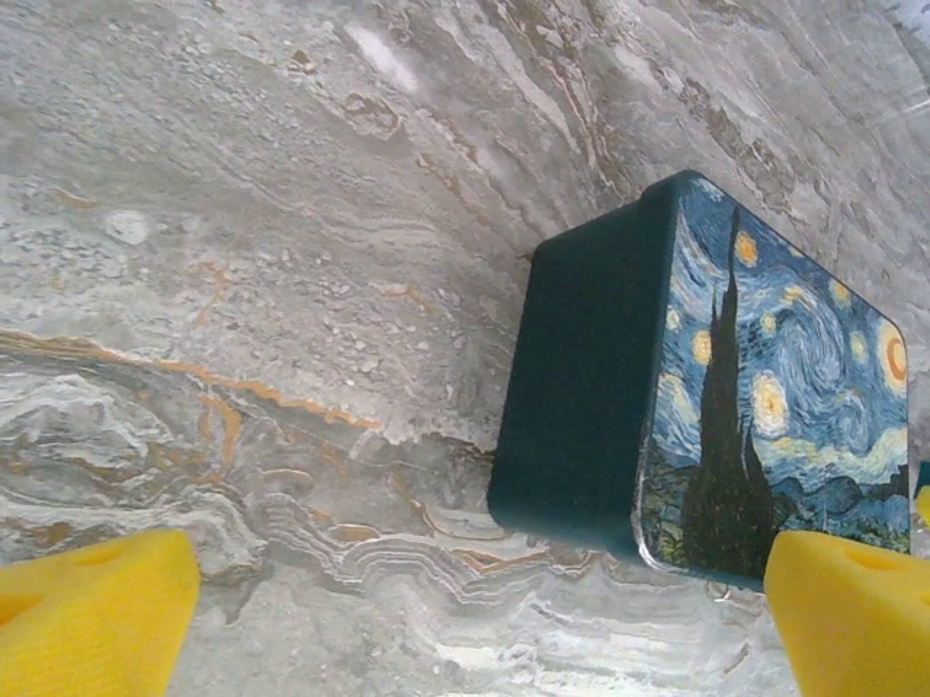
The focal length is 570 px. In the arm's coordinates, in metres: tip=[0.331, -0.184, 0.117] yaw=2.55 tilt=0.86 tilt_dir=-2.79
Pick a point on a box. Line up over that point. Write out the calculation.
Box: pixel (708, 392)
Spot straight below the gripper: (293, 521)
Error right in the image ≈ 0.104 m
Error up in the image ≈ 0.039 m
Image right, in the arm's axes = (cos(yaw), sin(yaw)) = (cos(2.55), sin(2.55)) = (-0.830, 0.558)
Image up, in the arm's axes = (-sin(yaw), cos(yaw)) = (-0.558, -0.830)
Move = error right × image right + error up × image up = 0.104 × (-0.830, 0.558) + 0.039 × (-0.558, -0.830) = (-0.108, 0.026) m
New position = tip + move = (0.331, -0.184) + (-0.108, 0.026) = (0.223, -0.158) m
Length of the move = √((-0.108)² + 0.026²) = 0.111 m
Lined up before moving (within 0.02 m)? 0.111 ≥ 0.02, so no
